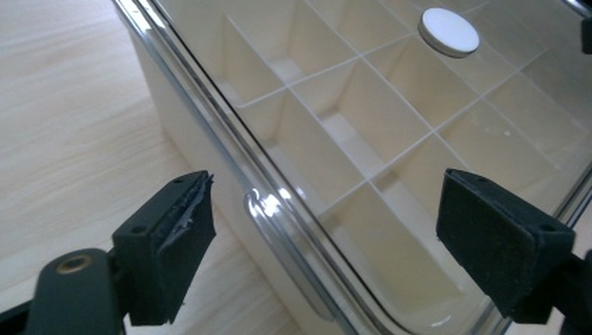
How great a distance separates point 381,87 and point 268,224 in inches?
5.12

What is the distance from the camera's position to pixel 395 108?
7.17 inches

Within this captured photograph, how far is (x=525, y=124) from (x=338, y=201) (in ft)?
0.608

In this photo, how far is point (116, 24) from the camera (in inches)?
8.51

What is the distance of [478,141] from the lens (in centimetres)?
21.0

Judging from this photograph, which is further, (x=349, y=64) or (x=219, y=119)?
(x=349, y=64)

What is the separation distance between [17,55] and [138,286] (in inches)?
8.14

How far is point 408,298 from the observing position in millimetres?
161

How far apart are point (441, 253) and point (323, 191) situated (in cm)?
8.6

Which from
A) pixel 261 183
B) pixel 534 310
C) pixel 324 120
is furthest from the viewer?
pixel 324 120

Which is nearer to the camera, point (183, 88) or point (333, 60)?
point (183, 88)

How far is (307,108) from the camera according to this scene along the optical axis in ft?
0.509

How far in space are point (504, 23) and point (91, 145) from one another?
33.0cm

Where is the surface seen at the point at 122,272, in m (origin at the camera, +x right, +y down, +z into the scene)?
(-0.036, 0.022, 0.062)

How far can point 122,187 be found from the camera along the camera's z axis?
16.3cm

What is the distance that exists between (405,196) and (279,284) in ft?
0.350

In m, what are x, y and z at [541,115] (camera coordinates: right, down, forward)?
(0.180, -0.039, 0.220)

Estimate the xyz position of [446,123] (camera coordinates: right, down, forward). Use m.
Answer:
(0.087, -0.026, 0.176)

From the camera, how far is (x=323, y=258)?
0.083m

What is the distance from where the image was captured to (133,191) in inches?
6.45

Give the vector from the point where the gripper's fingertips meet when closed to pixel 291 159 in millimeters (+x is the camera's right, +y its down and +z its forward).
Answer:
(-13, -12, 76)

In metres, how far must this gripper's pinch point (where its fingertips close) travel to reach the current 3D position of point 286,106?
0.068

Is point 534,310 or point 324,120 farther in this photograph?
point 324,120

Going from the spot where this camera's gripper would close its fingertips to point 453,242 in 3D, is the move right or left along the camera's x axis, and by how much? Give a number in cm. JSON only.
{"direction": "right", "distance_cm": 3.7}

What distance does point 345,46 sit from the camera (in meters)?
0.191

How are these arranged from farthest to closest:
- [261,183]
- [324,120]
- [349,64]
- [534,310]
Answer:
[324,120] > [349,64] > [261,183] > [534,310]

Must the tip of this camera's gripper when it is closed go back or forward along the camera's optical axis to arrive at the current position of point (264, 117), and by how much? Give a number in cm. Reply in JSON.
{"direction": "forward", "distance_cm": 5.3}
